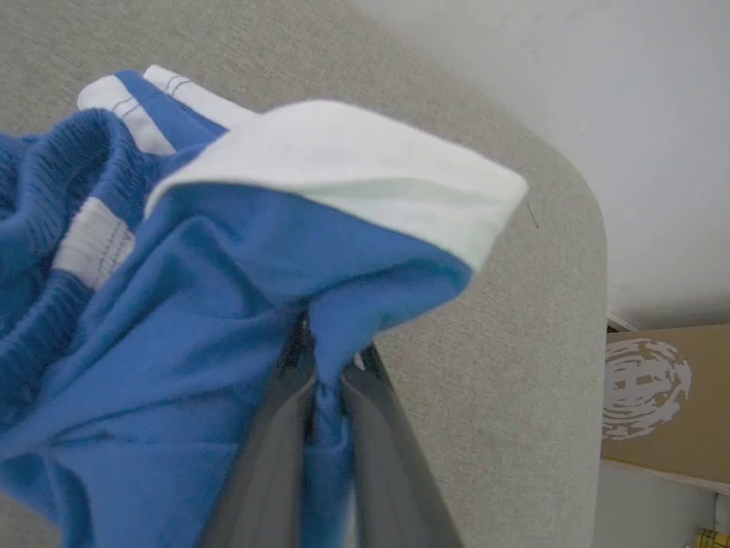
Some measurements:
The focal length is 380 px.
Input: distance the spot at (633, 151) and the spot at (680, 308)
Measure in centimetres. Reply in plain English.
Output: The actual distance between the spot at (633, 151) and the spot at (680, 308) is close to 39.6 centimetres.
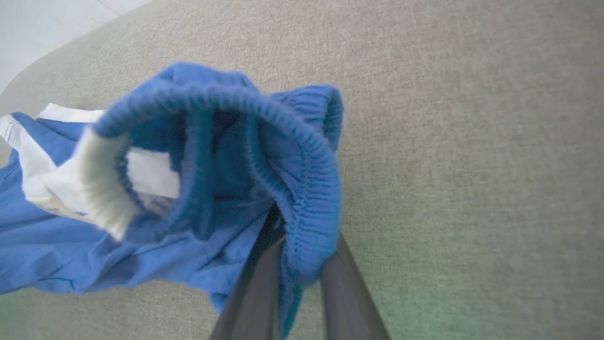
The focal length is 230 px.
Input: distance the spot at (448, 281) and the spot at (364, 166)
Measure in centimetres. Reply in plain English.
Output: The actual distance between the spot at (448, 281) and the spot at (364, 166) is close to 6.1 centimetres.
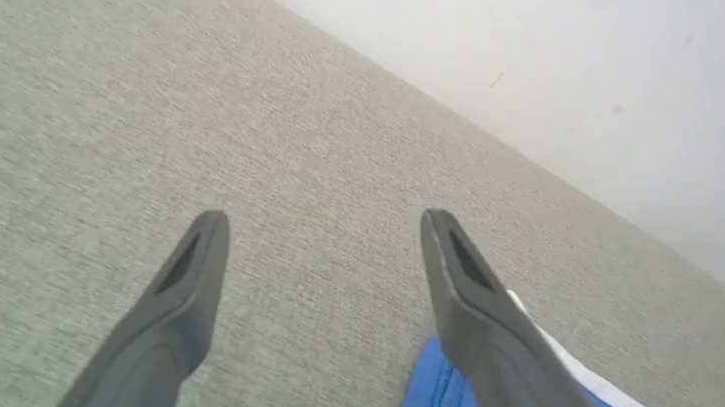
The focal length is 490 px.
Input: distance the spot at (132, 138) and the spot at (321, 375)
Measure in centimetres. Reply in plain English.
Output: The actual distance between the spot at (132, 138) and the spot at (321, 375) is close to 12.1 centimetres.
